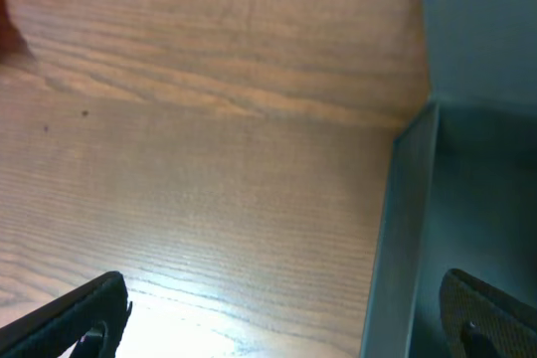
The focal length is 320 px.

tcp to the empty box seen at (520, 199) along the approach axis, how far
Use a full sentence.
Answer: The forward distance from the fingertips along the tool axis to the empty box seen at (520, 199) is 0.145 metres.
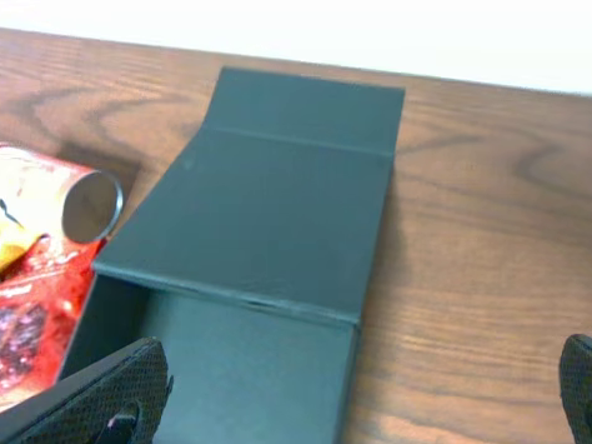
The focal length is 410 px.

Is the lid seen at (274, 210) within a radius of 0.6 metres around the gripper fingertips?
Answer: Yes
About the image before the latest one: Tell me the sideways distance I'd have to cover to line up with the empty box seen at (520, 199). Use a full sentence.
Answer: Compared with the fingertips, the empty box seen at (520, 199) sits off to the side by 0.184 metres right.
